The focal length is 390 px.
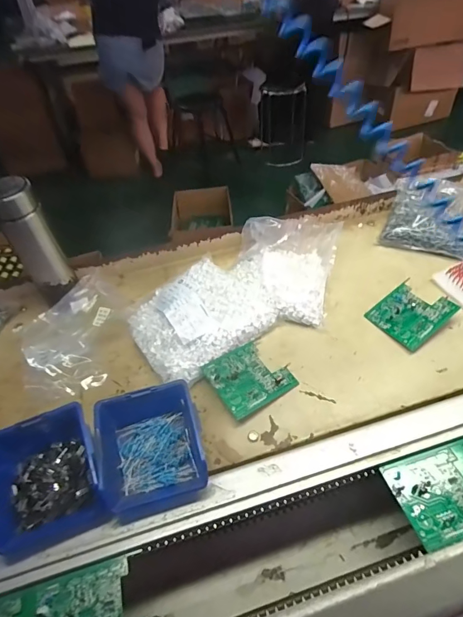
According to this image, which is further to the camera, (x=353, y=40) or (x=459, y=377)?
(x=353, y=40)

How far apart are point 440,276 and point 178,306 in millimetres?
439

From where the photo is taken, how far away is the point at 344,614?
0.36 meters

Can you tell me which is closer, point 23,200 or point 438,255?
point 23,200

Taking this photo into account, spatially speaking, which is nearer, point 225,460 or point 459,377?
point 225,460

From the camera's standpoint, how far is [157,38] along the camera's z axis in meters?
1.67

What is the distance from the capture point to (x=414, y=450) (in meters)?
0.47

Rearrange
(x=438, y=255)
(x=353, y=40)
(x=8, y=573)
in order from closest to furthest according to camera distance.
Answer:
(x=8, y=573) → (x=438, y=255) → (x=353, y=40)

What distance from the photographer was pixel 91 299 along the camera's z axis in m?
0.59

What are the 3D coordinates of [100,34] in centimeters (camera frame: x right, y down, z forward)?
(-49.5, -102.8, 150.3)

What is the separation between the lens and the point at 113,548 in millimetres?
417

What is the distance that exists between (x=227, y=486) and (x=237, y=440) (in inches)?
2.74

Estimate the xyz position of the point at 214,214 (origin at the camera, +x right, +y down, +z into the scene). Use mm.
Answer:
(-70, -380, 1588)

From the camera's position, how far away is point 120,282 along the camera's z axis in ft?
2.24

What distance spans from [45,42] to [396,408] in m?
2.07

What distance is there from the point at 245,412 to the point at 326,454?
11.5cm

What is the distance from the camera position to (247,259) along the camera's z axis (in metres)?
0.69

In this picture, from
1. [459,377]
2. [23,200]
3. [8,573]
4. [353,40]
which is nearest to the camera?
[8,573]

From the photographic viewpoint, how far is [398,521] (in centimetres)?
50.0

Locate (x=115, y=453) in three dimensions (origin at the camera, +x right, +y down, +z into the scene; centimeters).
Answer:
(-14.4, 18.0, 47.4)

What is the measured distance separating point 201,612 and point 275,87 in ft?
7.08

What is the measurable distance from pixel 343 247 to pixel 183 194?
94.2cm

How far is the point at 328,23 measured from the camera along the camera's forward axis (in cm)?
214.0
